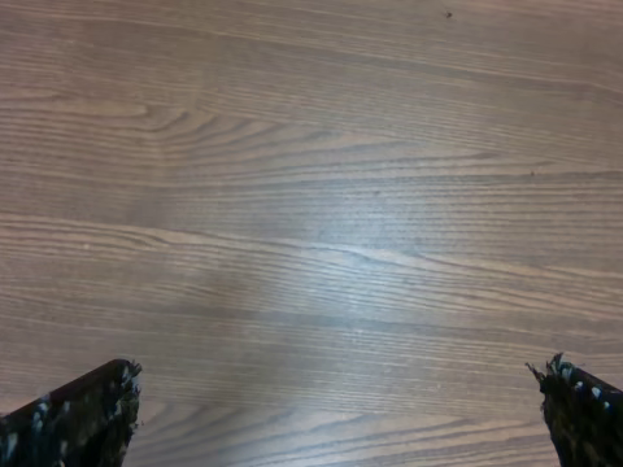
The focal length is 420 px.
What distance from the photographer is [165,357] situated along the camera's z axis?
40.7cm

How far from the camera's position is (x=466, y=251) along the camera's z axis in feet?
1.443

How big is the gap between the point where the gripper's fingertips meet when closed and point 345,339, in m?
0.334

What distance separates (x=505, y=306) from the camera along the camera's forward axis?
43.4cm

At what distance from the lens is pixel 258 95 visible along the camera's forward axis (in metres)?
0.449

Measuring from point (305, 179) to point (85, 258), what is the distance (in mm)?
225

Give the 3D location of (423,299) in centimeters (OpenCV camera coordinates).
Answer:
(11.7, 6.8, 43.0)

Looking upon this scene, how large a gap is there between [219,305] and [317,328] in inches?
3.84

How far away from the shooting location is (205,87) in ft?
1.465

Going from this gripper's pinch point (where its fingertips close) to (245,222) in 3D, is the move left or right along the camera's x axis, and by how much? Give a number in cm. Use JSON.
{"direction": "left", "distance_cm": 7.1}

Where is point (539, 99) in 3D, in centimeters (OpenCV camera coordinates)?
(26.6, -15.7, 47.0)

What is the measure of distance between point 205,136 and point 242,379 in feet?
0.800

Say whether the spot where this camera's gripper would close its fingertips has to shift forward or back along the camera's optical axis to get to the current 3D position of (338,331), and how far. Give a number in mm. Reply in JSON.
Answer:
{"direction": "forward", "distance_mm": 325}

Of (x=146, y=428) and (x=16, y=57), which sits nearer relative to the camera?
(x=146, y=428)

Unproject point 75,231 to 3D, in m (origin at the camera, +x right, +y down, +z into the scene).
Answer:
(-0.224, -0.002, 0.418)

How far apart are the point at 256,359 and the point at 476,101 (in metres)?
0.367

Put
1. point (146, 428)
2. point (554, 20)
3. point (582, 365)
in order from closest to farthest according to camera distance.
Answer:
1. point (146, 428)
2. point (582, 365)
3. point (554, 20)

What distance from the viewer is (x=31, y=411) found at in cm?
7.1

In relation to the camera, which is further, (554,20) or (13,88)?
(554,20)

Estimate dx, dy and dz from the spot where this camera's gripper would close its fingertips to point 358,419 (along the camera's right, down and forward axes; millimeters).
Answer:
(40, 149, 315)

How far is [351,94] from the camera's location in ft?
1.496

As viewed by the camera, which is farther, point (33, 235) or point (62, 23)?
point (62, 23)

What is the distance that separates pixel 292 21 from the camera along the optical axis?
46.3 centimetres

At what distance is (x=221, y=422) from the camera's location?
0.402 m

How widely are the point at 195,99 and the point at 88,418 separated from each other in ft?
1.340

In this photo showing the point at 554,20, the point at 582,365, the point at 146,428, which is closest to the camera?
the point at 146,428

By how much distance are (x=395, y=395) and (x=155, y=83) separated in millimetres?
399
